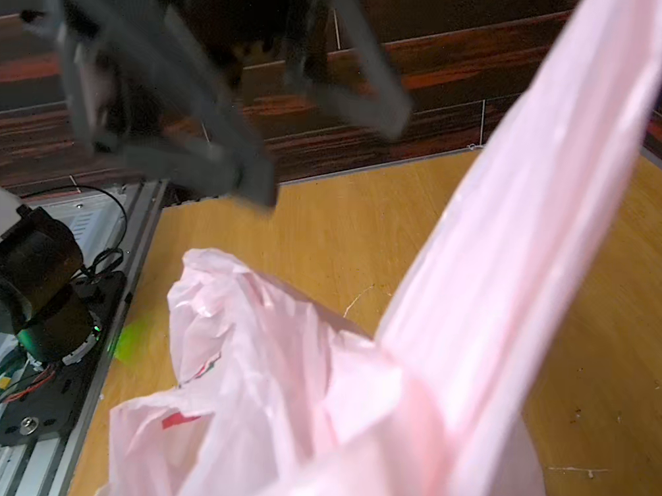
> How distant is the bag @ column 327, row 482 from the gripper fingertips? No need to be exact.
Roughly 3 centimeters
